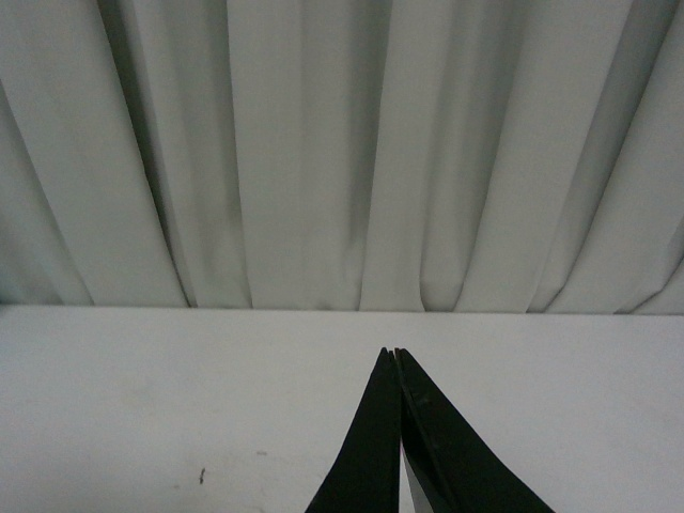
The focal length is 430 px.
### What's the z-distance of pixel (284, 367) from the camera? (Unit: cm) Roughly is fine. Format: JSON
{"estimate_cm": 49}

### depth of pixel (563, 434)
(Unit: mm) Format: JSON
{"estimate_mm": 422}

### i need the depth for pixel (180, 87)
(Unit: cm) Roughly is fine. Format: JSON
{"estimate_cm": 40}

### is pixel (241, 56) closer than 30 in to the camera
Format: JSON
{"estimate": true}

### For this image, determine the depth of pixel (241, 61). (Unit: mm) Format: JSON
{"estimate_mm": 380}

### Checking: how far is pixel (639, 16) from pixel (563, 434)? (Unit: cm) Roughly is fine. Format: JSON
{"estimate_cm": 39}

